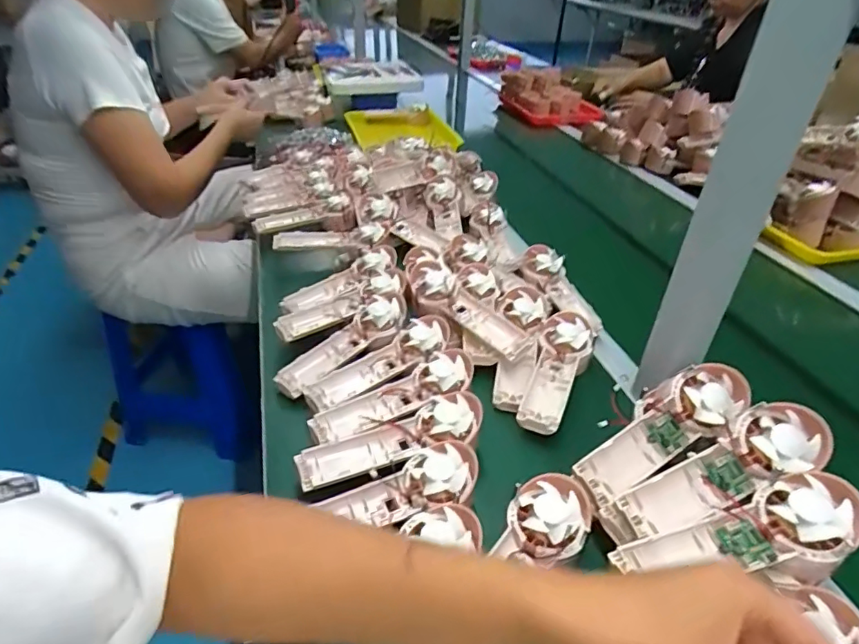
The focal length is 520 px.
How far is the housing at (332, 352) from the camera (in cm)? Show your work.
Endpoints: (284, 395), (404, 298)
Actual size ≈ 18.2 cm
Size in pixels = √((404 - 284)² + (395 - 298)²) = 154 px
Distance from the camera = focal length × actual size / size in pixels = 520 × 18.2 / 154 = 61.5 cm
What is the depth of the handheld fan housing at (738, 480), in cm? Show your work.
Endpoints: (619, 510), (824, 420)
Actual size ≈ 17.9 cm
Size in pixels = √((824 - 619)² + (510 - 420)²) = 224 px
Distance from the camera = focal length × actual size / size in pixels = 520 × 17.9 / 224 = 41.6 cm
